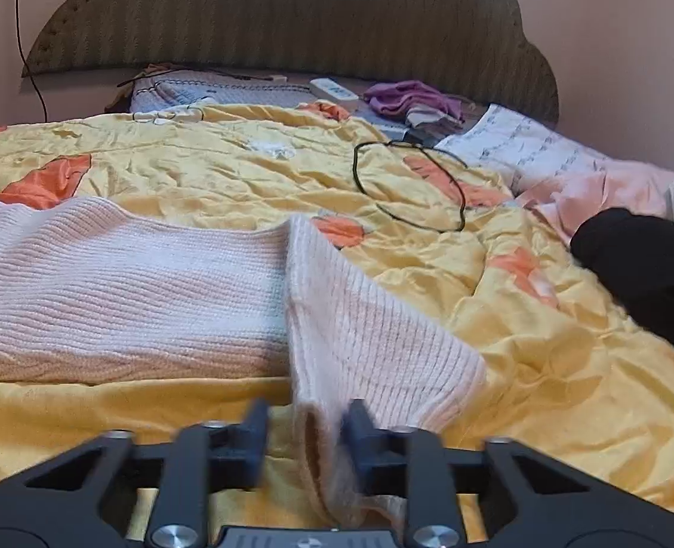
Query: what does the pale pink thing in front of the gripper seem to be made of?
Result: it seems to be made of ribbed knit fabric.
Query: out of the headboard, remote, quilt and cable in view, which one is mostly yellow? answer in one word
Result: quilt
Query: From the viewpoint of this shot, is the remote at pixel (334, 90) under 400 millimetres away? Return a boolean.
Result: False
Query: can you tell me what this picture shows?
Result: a black gripper is in front of a pale pink knitted piece of clothing laid out on a bed with a yellow and orange cover.
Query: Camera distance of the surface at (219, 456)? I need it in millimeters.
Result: 83 millimetres.
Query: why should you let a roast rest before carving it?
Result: resting helps the meat hold on to its juices when you cut it.
